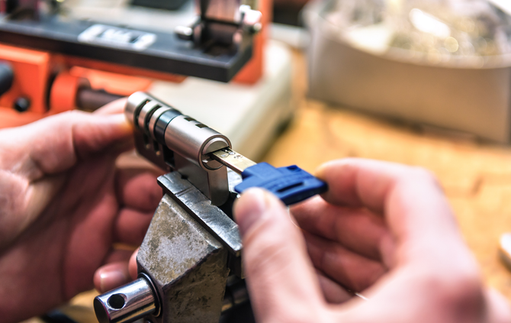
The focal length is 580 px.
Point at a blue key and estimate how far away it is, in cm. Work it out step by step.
Pixel: (272, 177)
Edge pixels: (211, 156), (326, 191)
Size in pixels = sqrt((326 - 211)^2 + (191 - 156)^2) = 120 px
Physical size ≈ 4.3 cm
Distance = focal length * physical size / size in pixels = 580 * 4.3 / 120 = 20.8 cm
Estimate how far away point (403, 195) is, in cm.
19.6
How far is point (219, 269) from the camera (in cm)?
22.2
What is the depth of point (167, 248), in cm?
22.4
